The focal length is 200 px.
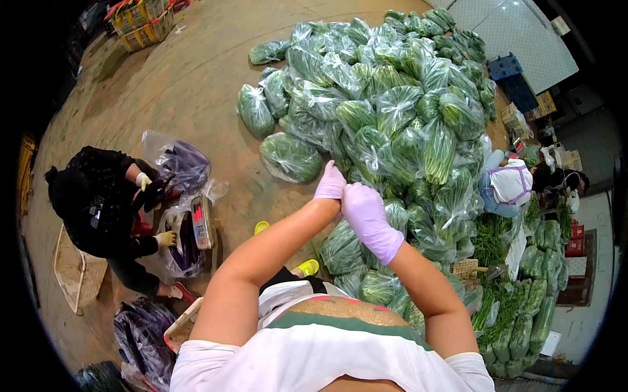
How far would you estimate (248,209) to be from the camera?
3.715 feet

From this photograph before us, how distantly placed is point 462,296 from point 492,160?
1.247 meters

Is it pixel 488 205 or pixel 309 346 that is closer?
pixel 309 346

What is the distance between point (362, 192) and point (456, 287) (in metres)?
1.013

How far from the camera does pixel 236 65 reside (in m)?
1.295

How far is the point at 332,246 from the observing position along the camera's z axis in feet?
3.552

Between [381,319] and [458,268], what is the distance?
4.717 feet

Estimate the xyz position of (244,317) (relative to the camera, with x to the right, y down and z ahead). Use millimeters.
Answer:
(-92, 141, 201)

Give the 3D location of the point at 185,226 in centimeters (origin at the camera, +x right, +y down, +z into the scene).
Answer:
(-70.2, 13.5, 86.8)

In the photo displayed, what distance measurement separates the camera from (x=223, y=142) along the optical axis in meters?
1.142

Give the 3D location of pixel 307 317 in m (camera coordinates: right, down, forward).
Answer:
(-0.015, 0.134, 0.202)

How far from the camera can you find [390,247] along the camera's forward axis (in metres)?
0.305

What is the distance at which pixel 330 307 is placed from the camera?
0.721 ft

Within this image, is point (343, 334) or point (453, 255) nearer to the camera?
point (343, 334)

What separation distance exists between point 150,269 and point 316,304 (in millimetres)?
1097

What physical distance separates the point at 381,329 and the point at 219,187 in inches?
44.52

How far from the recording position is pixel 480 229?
134.7cm

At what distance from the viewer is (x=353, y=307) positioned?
22.7cm

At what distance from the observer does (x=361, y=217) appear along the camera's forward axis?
318 mm

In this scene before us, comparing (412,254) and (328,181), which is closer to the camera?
(412,254)

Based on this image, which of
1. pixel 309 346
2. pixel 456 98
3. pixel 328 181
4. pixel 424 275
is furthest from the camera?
pixel 456 98

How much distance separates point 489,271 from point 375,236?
4.249 ft

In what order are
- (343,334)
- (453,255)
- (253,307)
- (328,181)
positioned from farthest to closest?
(453,255), (328,181), (253,307), (343,334)
